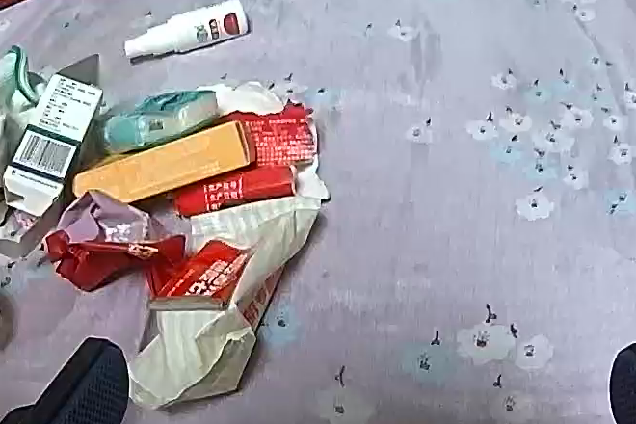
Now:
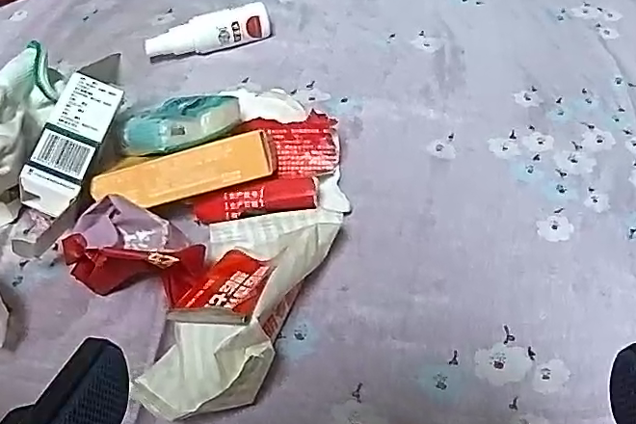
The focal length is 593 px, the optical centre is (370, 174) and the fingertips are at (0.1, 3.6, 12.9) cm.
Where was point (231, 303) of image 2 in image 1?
[210, 291]
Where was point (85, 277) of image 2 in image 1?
[70, 273]
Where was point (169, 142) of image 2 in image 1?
[147, 137]
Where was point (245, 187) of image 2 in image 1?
[223, 178]
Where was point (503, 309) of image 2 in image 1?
[486, 291]
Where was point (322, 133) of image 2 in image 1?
[299, 123]
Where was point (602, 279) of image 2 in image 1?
[585, 257]
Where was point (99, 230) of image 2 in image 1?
[81, 226]
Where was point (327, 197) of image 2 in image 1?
[305, 184]
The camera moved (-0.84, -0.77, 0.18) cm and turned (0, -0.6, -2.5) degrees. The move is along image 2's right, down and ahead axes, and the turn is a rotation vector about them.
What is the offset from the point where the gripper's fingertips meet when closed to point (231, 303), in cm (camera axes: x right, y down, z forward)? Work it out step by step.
In image 1: (210, 291)
Lens distortion: small
With the camera's turn undone = (210, 291) rotated by (0, 0.6, 2.5) degrees = (212, 284)
Parallax in x = 212 - 231 = -19 px
Pixels from centre = 212 - 370 = -158 px
Depth = (focal length × move right - pixels from centre × move ahead) / parallax = (593 × (-0.84) - (-158) × 0.18) / (-19) = (-498.12 - (-28.44)) / (-19) = -469.68 / (-19) = 24.7 cm
Right of the camera ≈ -6.0 cm
Down from the camera ≈ 5.6 cm
From the fingertips = (right, down, depth) - fingertips = (-6.0, 5.6, 24.7) - (0.1, 3.6, 12.9) = (-6.1, 2.0, 11.8) cm
Would the fingertips close on that exact spot? no
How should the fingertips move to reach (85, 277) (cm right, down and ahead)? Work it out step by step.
In image 1: (70, 273)
Lens distortion: noticeable, but triangulation still works here
With the camera's turn undone = (70, 273) rotated by (0, 0.6, 2.5) degrees = (74, 260)
Parallax in y = 260 - 277 = -17 px
Pixels from centre = 260 - 174 = 86 px
Depth = (focal length × move down - pixels from centre × move ahead) / parallax = (593 × (-0.77) - 86 × 0.18) / (-17) = (-456.61 - 15.48) / (-17) = -472.09 / (-17) = 27.8 cm
Right of the camera ≈ -14.8 cm
Down from the camera ≈ 5.3 cm
From the fingertips = (right, down, depth) - fingertips = (-14.8, 5.3, 27.8) - (0.1, 3.6, 12.9) = (-14.9, 1.7, 14.9) cm
Would the fingertips close on that exact spot? no
